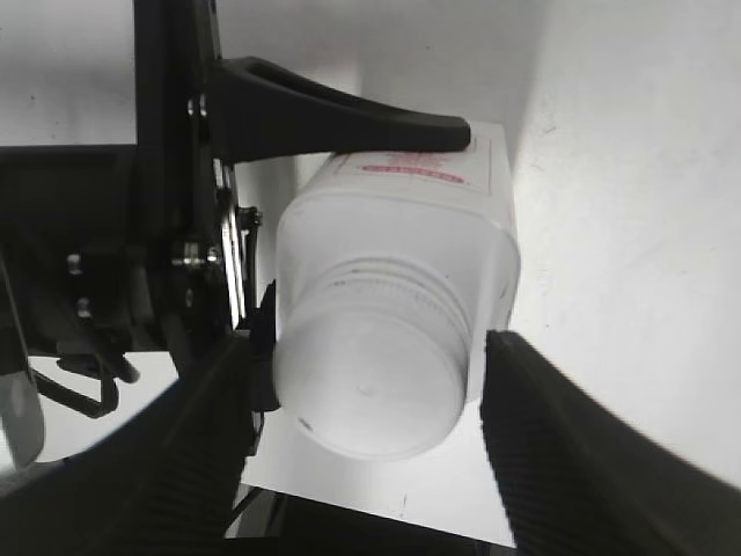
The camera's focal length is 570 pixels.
**teleop here, will the cap fit between the pads at 6.4cm open?**
yep

**Give the depth of the cap relative to the camera.**
That's 11.5cm.

